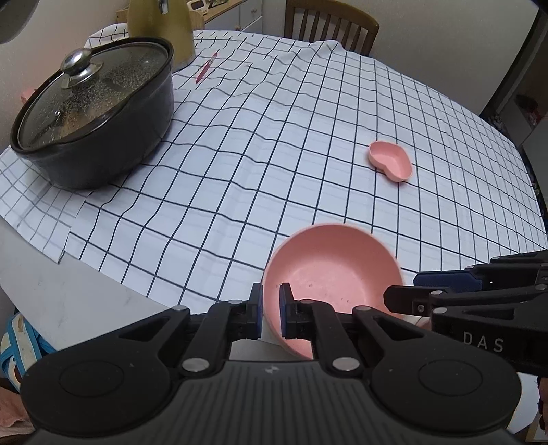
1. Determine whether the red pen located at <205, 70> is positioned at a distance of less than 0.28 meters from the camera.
No
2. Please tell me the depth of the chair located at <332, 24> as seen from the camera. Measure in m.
Around 0.903 meters.
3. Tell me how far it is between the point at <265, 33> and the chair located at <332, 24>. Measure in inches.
The distance is about 14.0 inches.
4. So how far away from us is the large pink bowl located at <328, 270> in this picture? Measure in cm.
It's about 22.4 centimeters away.
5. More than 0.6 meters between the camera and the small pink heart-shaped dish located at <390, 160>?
No
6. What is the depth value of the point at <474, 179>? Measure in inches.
I'd estimate 15.0 inches.
